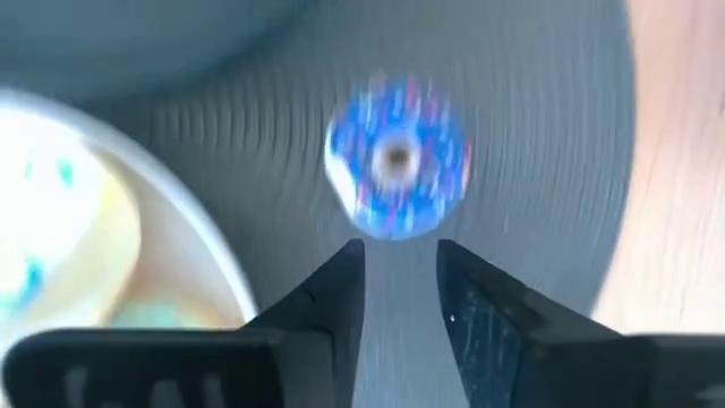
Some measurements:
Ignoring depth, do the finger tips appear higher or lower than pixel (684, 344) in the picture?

higher

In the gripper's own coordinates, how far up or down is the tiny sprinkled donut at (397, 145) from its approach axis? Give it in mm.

up 30 mm

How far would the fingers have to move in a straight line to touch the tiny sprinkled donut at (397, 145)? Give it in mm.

approx 41 mm

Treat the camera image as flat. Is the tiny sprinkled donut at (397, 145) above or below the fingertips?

above

